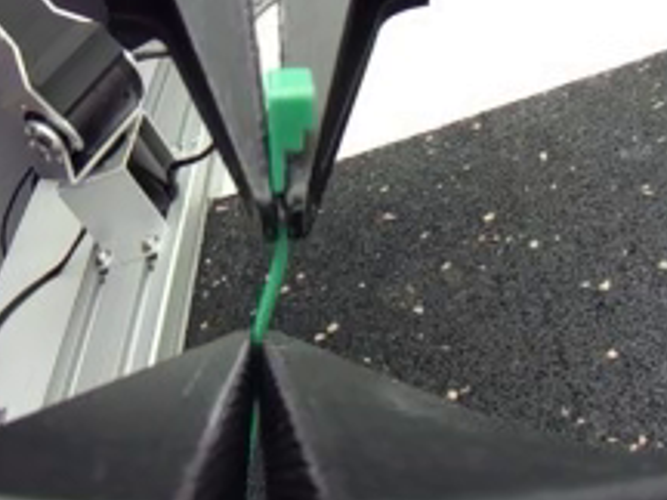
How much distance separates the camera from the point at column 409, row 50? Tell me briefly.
That's 56.7 cm.
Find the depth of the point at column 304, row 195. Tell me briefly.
9.5 cm or so.
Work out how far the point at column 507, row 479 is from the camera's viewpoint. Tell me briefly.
Roughly 4.6 cm.
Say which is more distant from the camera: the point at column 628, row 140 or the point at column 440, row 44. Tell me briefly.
Farther: the point at column 440, row 44
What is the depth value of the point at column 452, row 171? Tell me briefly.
Approximately 43.0 cm.
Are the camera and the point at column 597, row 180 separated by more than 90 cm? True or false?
False
